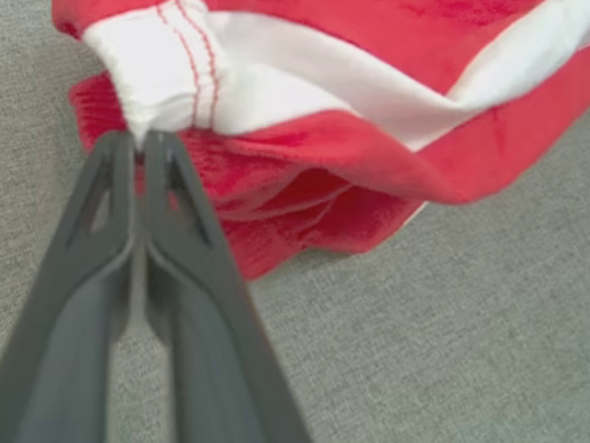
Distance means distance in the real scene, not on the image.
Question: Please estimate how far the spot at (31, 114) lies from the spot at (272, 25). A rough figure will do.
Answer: About 4 inches, straight-line.

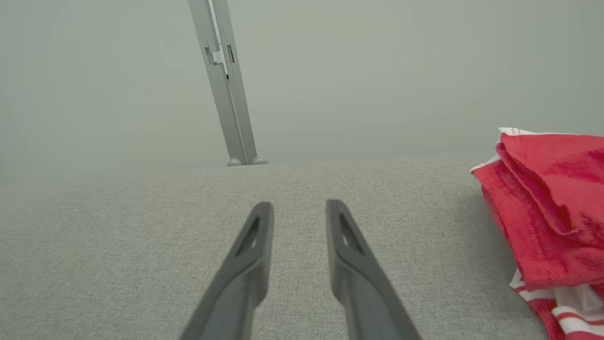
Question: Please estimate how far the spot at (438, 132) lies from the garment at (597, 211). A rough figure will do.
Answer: About 22 inches, straight-line.

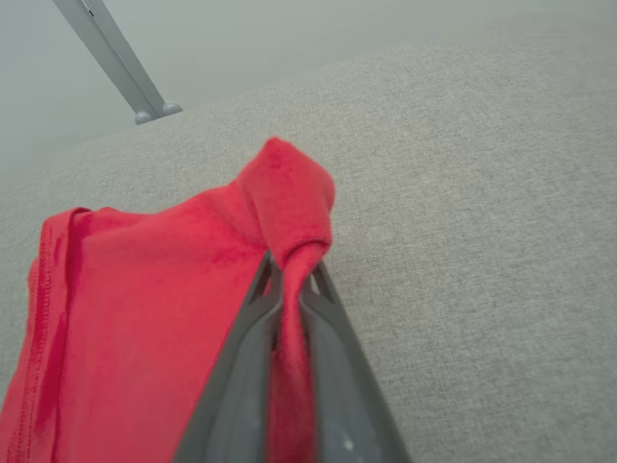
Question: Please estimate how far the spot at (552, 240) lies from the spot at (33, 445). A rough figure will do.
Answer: About 12 inches, straight-line.

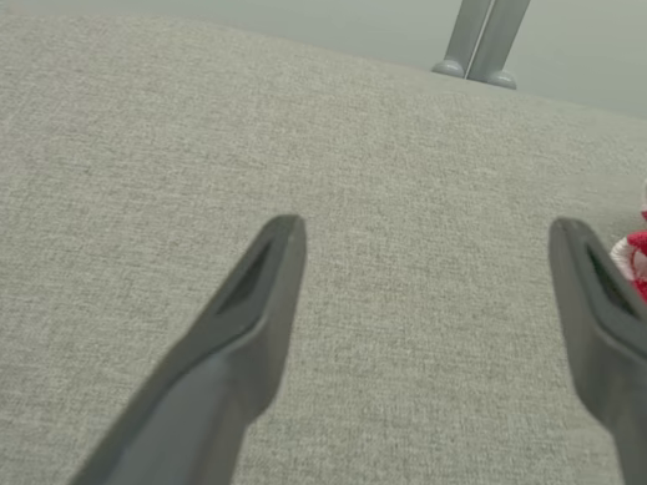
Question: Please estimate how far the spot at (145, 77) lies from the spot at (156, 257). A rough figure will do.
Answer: About 5 inches, straight-line.

